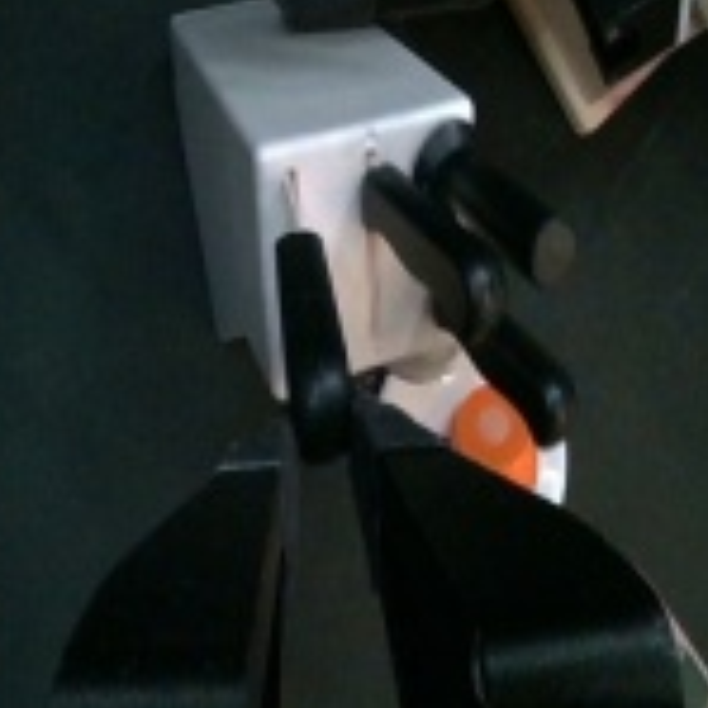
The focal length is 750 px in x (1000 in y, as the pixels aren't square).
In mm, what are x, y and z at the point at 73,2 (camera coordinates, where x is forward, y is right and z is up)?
(318, -124, 117)

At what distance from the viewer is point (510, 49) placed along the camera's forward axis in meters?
0.366

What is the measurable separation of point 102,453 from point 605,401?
23.7 centimetres

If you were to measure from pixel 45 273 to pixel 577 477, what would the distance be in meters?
0.255

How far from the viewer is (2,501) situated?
0.994ft

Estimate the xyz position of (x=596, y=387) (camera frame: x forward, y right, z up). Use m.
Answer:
(0.370, 0.117, -0.012)

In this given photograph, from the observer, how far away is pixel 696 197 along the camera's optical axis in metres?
0.388

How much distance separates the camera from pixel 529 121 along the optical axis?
0.367 metres

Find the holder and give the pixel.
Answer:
[296,111]

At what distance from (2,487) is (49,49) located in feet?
0.468

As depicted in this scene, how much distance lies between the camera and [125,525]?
1.032 ft

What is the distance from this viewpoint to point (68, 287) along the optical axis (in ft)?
1.026

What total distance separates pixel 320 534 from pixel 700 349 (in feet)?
0.677

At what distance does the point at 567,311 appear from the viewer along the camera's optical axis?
0.368 m

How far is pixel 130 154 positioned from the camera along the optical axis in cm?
32.1
